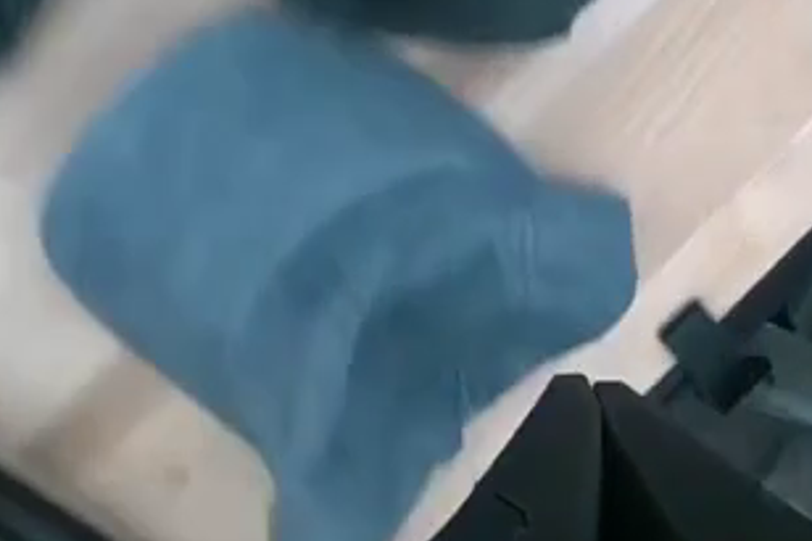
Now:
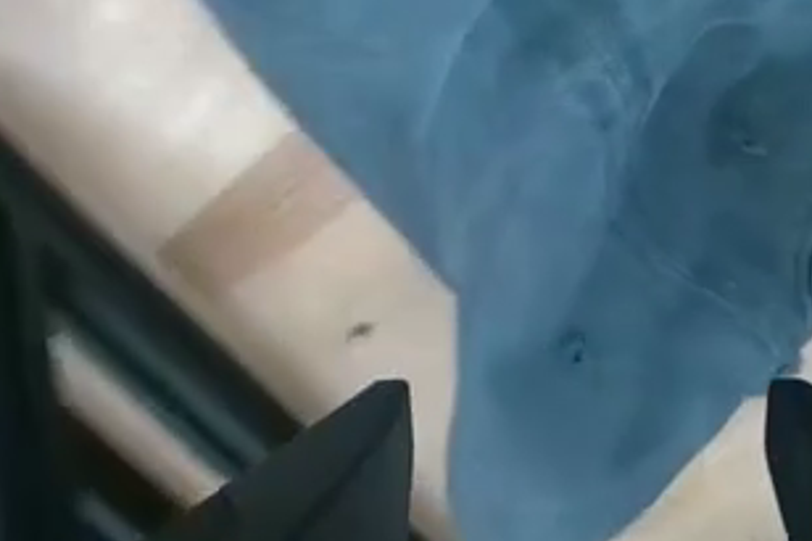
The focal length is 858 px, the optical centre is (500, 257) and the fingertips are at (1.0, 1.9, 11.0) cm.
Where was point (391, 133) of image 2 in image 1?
[209, 350]
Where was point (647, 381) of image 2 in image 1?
[382, 464]
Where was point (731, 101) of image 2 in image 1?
[399, 311]
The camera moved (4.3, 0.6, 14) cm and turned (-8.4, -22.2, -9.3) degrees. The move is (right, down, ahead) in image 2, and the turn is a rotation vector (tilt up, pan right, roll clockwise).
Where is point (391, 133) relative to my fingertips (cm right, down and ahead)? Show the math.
Match in image 1: (209, 350)
Lens distortion: small
Corrected for the turn = (209, 350) rotated by (8.4, 22.2, 9.3) degrees = (551, 202)
Parallax in x = 551 - 391 = 160 px
Pixels from centre = 551 - 500 = 51 px
Depth = (focal length * move right - pixels from centre * move ahead) / parallax = (858 * 4.3 - 51 * 14) / 160 = (3689.4 - 714) / 160 = 2975.4 / 160 = 18.6 cm
Right of the camera = (x - centre x) * depth / focal length = (391 - 500) * 18.6 / 858 = -2.4 cm
Down from the camera = (y - centre y) * depth / focal length = (133 - 257) * 18.6 / 858 = -2.7 cm
Offset = (right, down, depth) - fingertips = (-2.4, -2.7, 18.6) - (1.0, 1.9, 11.0) = (-3.4, -4.6, 7.6) cm
Would the fingertips close on that exact spot? no
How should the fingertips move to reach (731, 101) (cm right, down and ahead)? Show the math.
Match in image 1: (399, 311)
Lens distortion: small
Corrected for the turn = (399, 311) rotated by (8.4, 22.2, 9.3) degrees = (740, 194)
Parallax in y = 194 - 101 = 93 px
Pixels from centre = 194 - 257 = -63 px
Depth = (focal length * move down - pixels from centre * move ahead) / parallax = (858 * 0.6 - (-63) * 14) / 93 = (514.8 - (-882)) / 93 = 1396.8 / 93 = 15.0 cm
Right of the camera = (x - centre x) * depth / focal length = (731 - 500) * 15.0 / 858 = 4.0 cm
Down from the camera = (y - centre y) * depth / focal length = (101 - 257) * 15.0 / 858 = -2.7 cm
Offset = (right, down, depth) - fingertips = (4.0, -2.7, 15.0) - (1.0, 1.9, 11.0) = (3.0, -4.6, 4.0) cm
Would the fingertips close on that exact spot? no
